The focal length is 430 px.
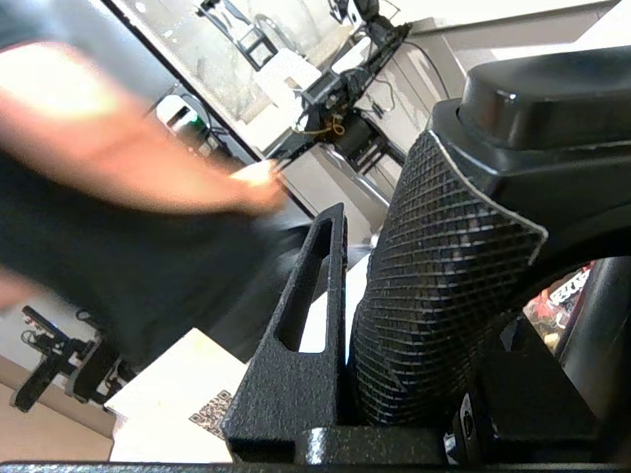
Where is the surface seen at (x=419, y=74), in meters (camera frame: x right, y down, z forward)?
(0.345, -0.534, 1.391)

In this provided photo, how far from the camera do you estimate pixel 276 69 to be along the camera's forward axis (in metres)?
1.321

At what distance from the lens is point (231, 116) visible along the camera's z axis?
1809 mm

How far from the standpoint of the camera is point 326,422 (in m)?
0.067

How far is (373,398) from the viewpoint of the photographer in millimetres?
72

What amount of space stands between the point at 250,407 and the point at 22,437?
8.386ft

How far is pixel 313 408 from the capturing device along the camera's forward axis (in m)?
0.070

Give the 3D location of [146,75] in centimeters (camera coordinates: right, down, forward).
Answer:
(-52.3, -50.1, 138.5)

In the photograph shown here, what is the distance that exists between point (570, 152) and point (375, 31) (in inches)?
54.05

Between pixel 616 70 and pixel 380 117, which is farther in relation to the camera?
pixel 380 117

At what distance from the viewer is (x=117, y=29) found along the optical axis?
1334 mm

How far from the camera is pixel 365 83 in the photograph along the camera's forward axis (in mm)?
1242

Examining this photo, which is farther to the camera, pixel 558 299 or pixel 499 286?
pixel 558 299

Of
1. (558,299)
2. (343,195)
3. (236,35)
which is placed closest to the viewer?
(558,299)

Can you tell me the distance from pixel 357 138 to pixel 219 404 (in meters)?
1.015

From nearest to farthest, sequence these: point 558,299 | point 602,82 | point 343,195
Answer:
point 602,82 < point 558,299 < point 343,195

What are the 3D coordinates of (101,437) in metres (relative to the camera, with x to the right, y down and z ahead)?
(-1.152, 1.095, 2.383)

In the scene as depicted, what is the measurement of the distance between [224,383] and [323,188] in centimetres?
129.2

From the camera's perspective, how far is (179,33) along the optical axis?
1642mm

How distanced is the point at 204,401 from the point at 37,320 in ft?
3.576

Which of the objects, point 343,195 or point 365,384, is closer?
point 365,384

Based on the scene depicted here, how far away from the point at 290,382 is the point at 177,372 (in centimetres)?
32.9

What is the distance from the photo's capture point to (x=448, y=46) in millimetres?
1164
